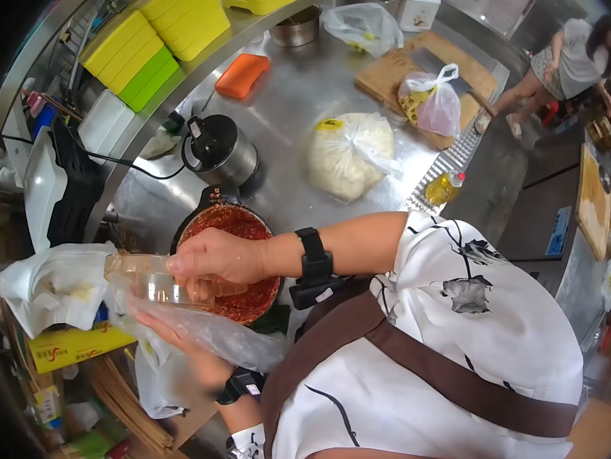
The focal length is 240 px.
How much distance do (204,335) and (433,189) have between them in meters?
1.443

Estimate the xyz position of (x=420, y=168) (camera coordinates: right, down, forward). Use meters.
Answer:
(0.302, -0.164, 0.559)

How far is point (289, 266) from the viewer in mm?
265

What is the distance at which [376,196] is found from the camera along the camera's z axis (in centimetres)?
55.1

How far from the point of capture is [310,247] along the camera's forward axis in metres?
0.268

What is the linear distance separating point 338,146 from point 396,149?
173mm

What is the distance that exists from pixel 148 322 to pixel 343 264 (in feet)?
0.911

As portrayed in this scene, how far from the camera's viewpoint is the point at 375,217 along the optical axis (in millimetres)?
276

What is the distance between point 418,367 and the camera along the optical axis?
0.129 m

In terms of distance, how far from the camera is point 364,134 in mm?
476

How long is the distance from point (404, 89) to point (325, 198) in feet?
1.200

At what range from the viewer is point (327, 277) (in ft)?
0.962

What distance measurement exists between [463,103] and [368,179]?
18.44 inches

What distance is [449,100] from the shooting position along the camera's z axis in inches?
17.49

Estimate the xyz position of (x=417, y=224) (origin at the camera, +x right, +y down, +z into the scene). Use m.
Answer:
(0.132, -0.006, 0.259)

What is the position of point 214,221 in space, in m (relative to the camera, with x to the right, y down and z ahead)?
(-0.188, -0.017, 0.462)

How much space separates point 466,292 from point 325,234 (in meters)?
0.171

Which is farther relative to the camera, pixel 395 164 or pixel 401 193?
pixel 401 193

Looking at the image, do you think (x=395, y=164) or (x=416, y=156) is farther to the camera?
(x=416, y=156)

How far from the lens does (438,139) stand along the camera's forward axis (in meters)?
0.527
